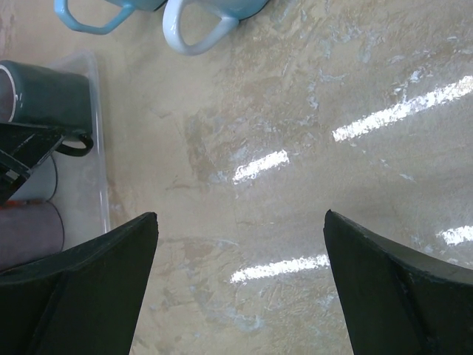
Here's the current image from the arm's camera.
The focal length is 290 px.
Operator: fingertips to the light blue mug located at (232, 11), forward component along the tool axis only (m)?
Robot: Only counting the approach direction, the light blue mug located at (232, 11) is forward of the fingertip plane by 0.177 metres.
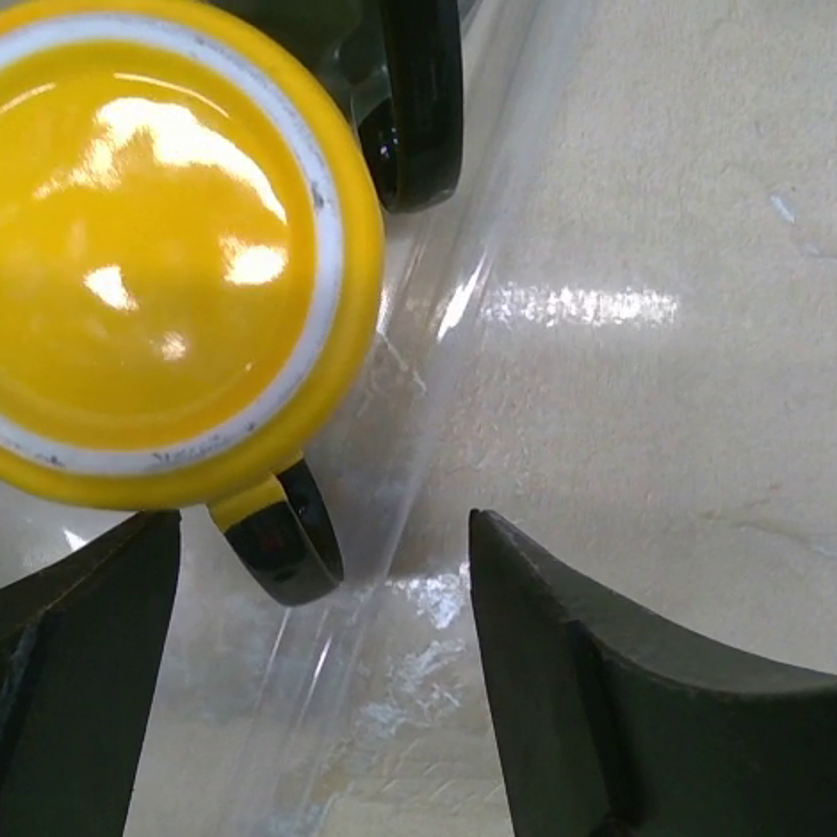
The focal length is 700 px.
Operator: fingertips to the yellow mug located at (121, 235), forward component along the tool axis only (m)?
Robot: Only counting the approach direction, the yellow mug located at (121, 235) is forward of the fingertip plane by 0.010 metres.
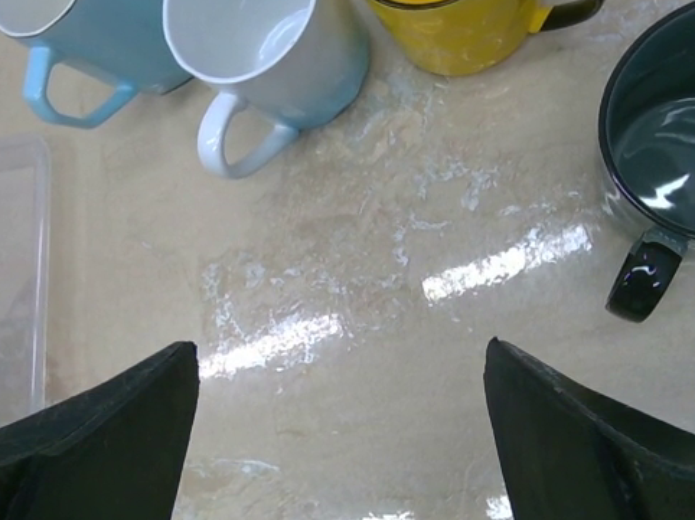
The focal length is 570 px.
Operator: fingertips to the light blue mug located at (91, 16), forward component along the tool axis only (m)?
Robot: Only counting the approach direction, the light blue mug located at (91, 16) is forward of the fingertip plane by 0.208 metres.
